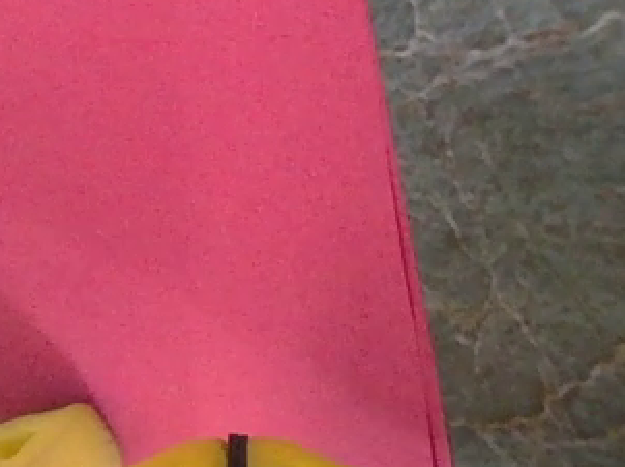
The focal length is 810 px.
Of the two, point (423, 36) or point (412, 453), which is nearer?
point (423, 36)

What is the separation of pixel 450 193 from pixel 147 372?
5.8 cm

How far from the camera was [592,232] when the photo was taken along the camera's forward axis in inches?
3.03

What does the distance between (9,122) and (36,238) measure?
18mm

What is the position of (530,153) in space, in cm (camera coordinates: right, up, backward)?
(2.1, 0.8, -7.8)

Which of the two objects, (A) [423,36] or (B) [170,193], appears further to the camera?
(B) [170,193]

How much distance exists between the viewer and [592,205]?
76 millimetres

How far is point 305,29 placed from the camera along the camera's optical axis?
0.297ft

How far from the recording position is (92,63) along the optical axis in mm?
108

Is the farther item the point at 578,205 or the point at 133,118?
the point at 133,118

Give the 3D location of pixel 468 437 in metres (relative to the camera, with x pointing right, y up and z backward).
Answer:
(0.018, -0.023, -0.096)

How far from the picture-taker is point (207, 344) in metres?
0.114

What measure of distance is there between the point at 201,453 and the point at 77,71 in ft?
0.182

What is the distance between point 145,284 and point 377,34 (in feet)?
0.171

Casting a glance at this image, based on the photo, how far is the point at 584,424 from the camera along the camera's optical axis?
8.5 centimetres

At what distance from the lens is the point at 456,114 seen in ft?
0.271

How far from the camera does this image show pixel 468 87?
0.264 feet
